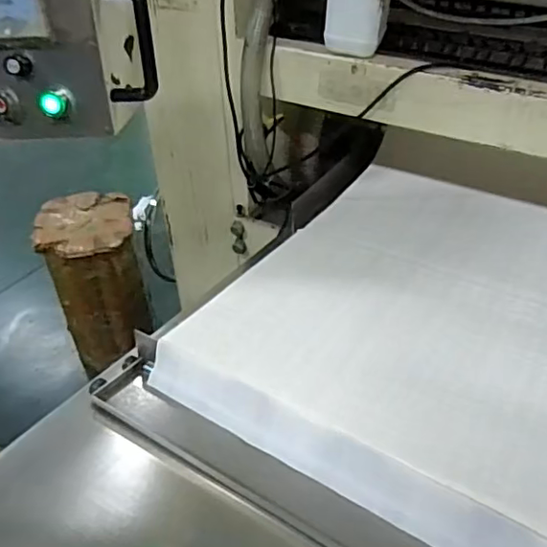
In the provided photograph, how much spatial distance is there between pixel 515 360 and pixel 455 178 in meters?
0.601

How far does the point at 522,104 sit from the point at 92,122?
0.665 m

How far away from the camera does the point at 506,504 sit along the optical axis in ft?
2.261

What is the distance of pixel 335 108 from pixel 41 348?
1.254 metres

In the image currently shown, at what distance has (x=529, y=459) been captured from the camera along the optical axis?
0.732 meters

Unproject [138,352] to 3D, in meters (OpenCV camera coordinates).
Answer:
(-0.222, 0.131, 0.986)

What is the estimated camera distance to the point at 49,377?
1.804 m

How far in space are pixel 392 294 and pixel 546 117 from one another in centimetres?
39.3

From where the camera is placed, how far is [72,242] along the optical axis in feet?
5.108

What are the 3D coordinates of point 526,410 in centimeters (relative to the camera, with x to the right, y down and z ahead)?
(36.4, 19.6, 79.4)

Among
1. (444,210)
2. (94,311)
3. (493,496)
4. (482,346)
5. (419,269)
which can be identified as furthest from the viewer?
(94,311)

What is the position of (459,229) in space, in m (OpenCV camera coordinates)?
(0.391, -0.092, 1.164)

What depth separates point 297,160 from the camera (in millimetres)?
1385

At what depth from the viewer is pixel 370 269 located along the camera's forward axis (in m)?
1.074

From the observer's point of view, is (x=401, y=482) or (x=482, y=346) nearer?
(x=401, y=482)

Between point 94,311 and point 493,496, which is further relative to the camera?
point 94,311

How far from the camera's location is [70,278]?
5.137 ft

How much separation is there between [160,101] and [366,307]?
70.7 cm

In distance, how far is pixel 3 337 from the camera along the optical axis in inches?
74.42

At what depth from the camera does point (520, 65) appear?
1137 mm

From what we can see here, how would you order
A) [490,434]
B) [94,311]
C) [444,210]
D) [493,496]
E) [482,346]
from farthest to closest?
[94,311], [444,210], [482,346], [490,434], [493,496]

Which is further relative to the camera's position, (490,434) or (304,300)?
(304,300)

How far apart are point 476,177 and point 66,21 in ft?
3.199
